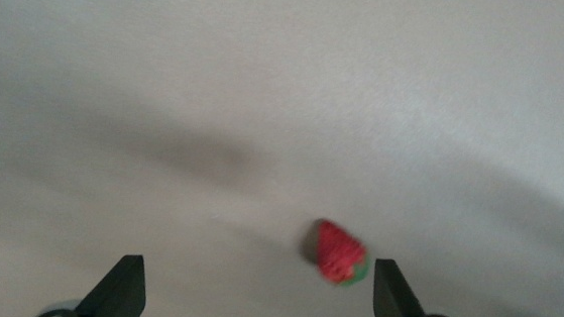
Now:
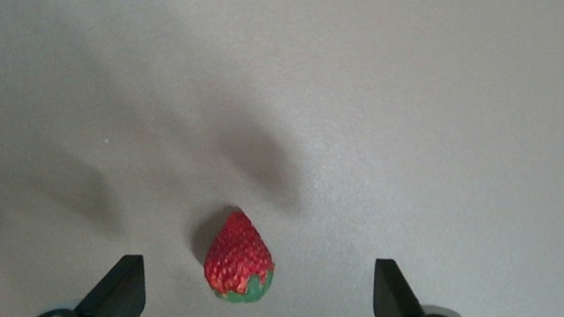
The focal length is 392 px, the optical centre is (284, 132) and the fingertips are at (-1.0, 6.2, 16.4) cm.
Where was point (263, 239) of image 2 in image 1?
[349, 235]
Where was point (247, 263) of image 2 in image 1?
[346, 256]
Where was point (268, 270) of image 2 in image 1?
[363, 254]
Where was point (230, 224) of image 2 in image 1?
[323, 233]
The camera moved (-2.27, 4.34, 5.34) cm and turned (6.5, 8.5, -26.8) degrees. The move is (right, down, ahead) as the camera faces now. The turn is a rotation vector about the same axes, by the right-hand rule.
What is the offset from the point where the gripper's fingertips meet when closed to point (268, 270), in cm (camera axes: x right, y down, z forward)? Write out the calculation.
Match in image 1: (363, 254)
Lens distortion: small
With the camera's turn undone = (363, 254) rotated by (-6.5, -8.5, 26.8) degrees = (232, 312)
Disparity in y = 312 - 270 = 42 px
Pixels from centre = 312 - 132 = 180 px
Depth = (focal length * move down - pixels from centre * move ahead) / disparity = (392 * 4.34 - 180 * 5.34) / 42 = (1701.28 - 961.2) / 42 = 740.08 / 42 = 17.6 cm
Right of the camera = (x - centre x) * depth / focal length = (268 - 284) * 17.6 / 392 = -0.7 cm
Down from the camera = (y - centre y) * depth / focal length = (270 - 132) * 17.6 / 392 = 6.2 cm
From the fingertips = (right, down, depth) - fingertips = (-0.7, 6.2, 17.6) - (-1.0, 6.2, 16.4) = (0.3, 0.0, 1.2) cm
Is that point where the fingertips would close? maybe
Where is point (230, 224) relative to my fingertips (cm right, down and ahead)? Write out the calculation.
Match in image 1: (323, 233)
Lens distortion: small
With the camera's turn undone = (323, 233) rotated by (-6.5, -8.5, 26.8) degrees = (205, 275)
Disparity in y = 275 - 224 = 51 px
Pixels from centre = 275 - 132 = 143 px
Depth = (focal length * move down - pixels from centre * move ahead) / disparity = (392 * 4.34 - 143 * 5.34) / 51 = (1701.28 - 763.62) / 51 = 937.66 / 51 = 18.4 cm
Right of the camera = (x - centre x) * depth / focal length = (230 - 284) * 18.4 / 392 = -2.5 cm
Down from the camera = (y - centre y) * depth / focal length = (224 - 132) * 18.4 / 392 = 4.3 cm
From the fingertips = (right, down, depth) - fingertips = (-2.5, 4.3, 18.4) - (-1.0, 6.2, 16.4) = (-1.5, -1.9, 2.0) cm
Is that point where the fingertips would close? no
